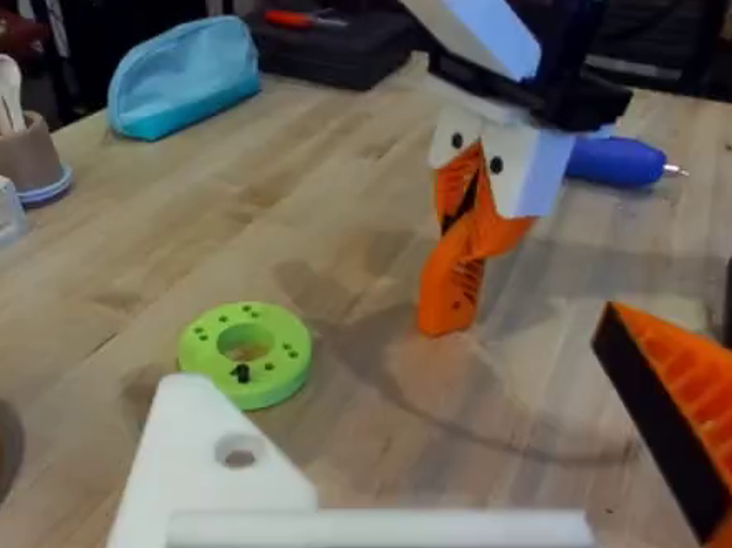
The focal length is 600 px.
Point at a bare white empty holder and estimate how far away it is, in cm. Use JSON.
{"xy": [202, 477], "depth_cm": 10.1}
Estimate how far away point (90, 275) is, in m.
0.488
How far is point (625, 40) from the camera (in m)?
1.545
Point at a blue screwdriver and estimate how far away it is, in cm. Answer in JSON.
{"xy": [616, 159], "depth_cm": 57.7}
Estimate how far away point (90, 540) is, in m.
0.311
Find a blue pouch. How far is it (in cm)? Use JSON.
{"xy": [186, 72], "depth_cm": 70.3}
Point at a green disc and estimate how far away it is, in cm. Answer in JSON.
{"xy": [244, 348], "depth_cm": 41.7}
